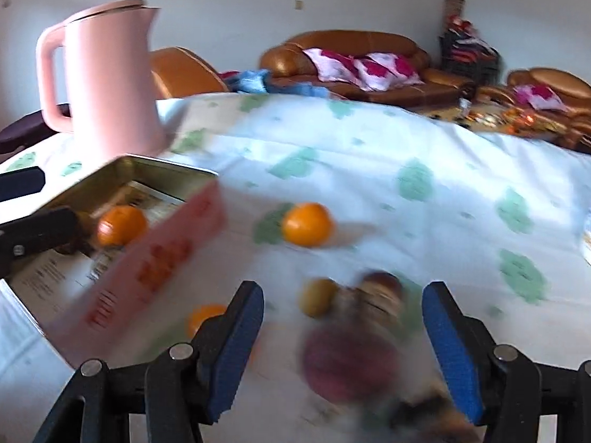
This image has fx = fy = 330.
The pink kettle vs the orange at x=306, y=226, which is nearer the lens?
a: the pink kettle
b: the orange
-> b
